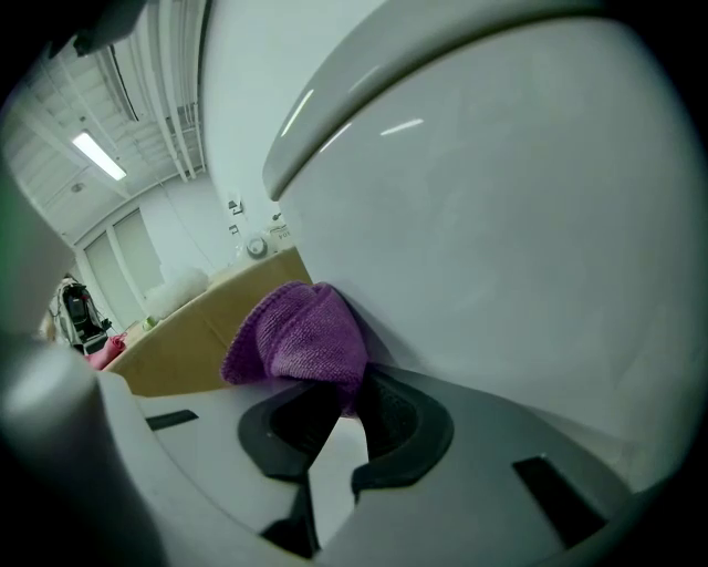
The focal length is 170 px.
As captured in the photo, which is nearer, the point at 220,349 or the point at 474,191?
the point at 474,191

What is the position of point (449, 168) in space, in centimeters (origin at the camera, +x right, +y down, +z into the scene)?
(2.2, -2.5, 3.1)

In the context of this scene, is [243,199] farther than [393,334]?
Yes

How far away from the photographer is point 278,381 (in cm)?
7.5

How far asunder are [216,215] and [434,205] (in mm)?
3688

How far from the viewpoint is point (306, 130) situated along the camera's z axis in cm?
5.1

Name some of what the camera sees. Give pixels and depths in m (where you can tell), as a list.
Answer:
- white ceramic toilet (509, 244)
- purple knitted cloth (299, 332): 0.089 m

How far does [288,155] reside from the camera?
67 mm

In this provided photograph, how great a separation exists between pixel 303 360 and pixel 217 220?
362.1 centimetres

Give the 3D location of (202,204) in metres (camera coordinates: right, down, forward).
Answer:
(-2.737, -1.347, 2.297)

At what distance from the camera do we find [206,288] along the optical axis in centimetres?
24.2

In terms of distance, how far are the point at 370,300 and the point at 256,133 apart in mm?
814

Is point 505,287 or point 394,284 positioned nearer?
point 505,287

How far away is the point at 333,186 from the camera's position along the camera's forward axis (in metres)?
0.06

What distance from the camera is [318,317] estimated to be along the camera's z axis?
0.309 ft

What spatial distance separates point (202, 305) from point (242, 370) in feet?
0.51

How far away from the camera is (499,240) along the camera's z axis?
0.101 ft

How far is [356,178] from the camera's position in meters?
0.05
